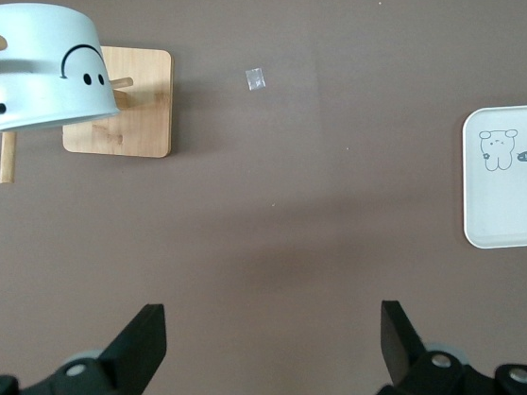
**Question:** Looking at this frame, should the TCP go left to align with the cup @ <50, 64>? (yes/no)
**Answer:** Yes.

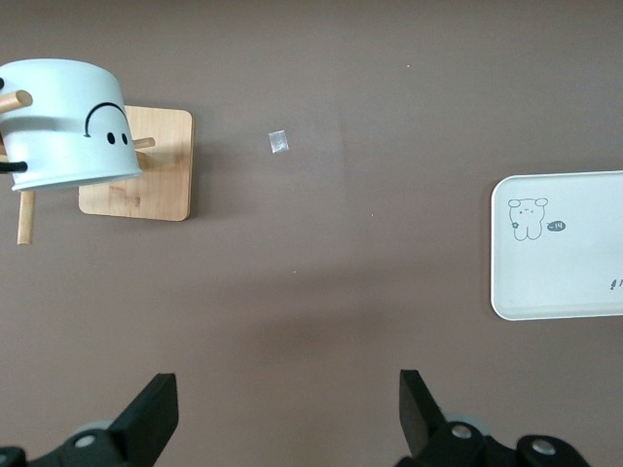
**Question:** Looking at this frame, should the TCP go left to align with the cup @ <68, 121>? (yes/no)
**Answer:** Yes.

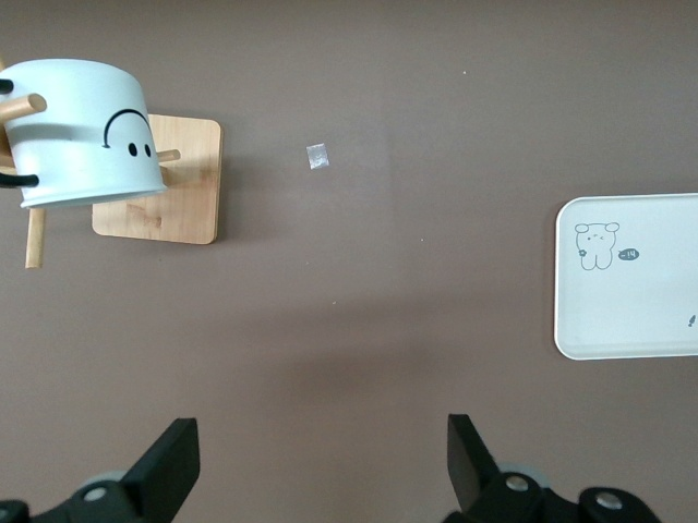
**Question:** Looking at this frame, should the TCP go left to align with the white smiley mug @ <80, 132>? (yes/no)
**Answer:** Yes.

